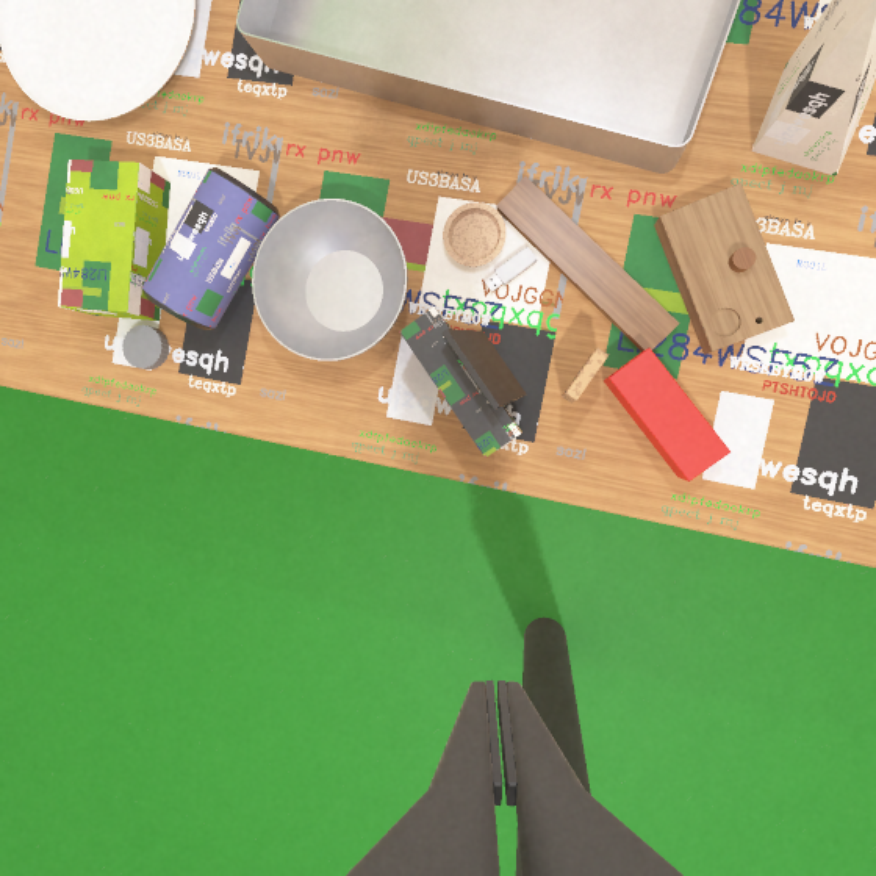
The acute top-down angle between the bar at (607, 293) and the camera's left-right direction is 45 degrees.
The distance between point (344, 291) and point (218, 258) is 10.7 cm.
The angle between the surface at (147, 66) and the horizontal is 0 degrees.
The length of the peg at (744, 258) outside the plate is 1.1 cm.
